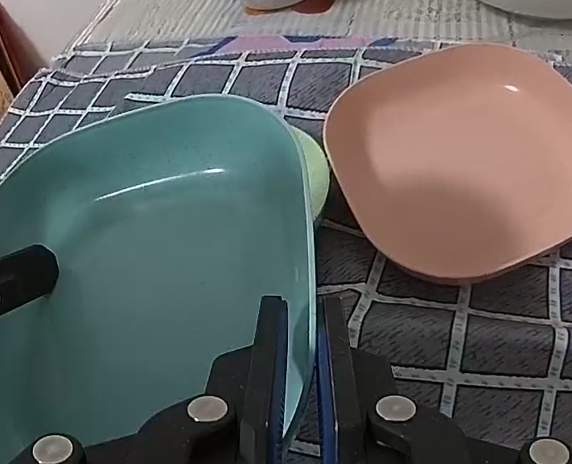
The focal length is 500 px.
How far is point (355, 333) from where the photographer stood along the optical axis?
203 mm

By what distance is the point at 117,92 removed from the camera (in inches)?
14.36

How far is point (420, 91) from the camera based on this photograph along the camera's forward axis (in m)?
0.277

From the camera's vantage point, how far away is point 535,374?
179mm

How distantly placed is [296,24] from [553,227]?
10.25 inches

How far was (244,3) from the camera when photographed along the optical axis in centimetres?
41.1

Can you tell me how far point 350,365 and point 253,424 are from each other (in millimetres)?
23

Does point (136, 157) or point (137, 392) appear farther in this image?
point (136, 157)

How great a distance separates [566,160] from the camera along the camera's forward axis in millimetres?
231

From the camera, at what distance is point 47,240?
183 millimetres

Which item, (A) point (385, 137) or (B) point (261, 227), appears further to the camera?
(A) point (385, 137)

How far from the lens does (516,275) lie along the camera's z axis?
0.711ft

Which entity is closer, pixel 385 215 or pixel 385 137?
pixel 385 215

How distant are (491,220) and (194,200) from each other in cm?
14.4

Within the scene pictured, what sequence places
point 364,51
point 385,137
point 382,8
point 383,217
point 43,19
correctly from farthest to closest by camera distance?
1. point 43,19
2. point 382,8
3. point 364,51
4. point 385,137
5. point 383,217

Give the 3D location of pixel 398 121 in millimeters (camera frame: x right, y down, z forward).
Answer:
(65, -63, 277)

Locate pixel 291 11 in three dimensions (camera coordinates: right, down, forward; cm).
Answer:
(0.4, -18.6, 39.3)

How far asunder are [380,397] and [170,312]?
8.8 centimetres

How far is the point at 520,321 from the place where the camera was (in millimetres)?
192

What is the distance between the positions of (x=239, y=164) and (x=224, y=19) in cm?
29.0

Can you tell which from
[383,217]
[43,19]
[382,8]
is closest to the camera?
[383,217]

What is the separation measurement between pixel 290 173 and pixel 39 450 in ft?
0.352

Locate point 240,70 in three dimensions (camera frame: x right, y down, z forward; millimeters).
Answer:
(-32, -111, 329)
